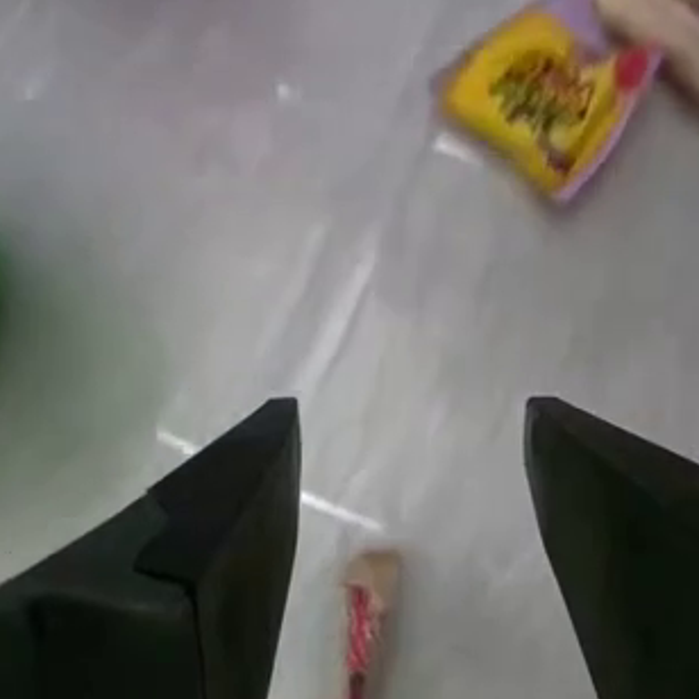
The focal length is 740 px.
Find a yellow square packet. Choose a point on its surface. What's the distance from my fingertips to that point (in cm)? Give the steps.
Where the fingertips would meet: pixel (412, 445), depth: about 11.0 cm
Yellow square packet: pixel (543, 89), depth: about 29.1 cm
Forward = object depth - fingertip depth = 29.1 - 11.0 = 18.1 cm
Right of the fingertips: about 6.9 cm
Down from the fingertips: about -10.9 cm
Straight-line distance = sqrt(forward^2 + right^2 + down^2) = sqrt(18.1^2 + 6.9^2 + (-10.9)^2) = 22.2 cm
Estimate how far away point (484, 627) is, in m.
0.241
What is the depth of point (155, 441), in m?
0.264
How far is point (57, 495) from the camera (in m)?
0.259
